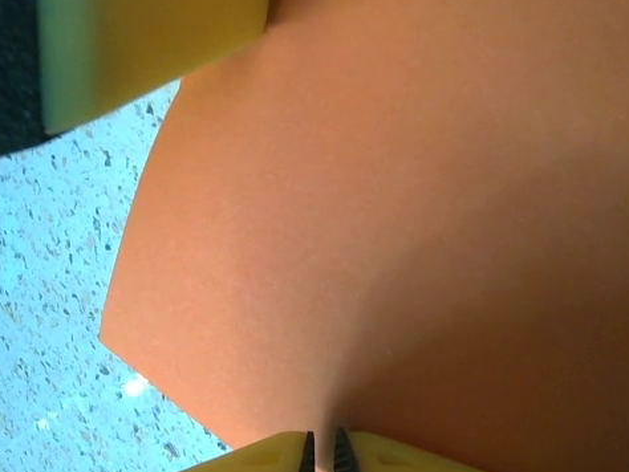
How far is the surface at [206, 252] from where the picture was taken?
10.3 cm

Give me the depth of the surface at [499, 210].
6.6 cm

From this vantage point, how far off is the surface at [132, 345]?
12.7 cm

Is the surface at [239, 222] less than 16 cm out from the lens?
Yes

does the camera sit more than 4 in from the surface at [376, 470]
No

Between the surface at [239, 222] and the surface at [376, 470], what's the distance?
4.9 cm

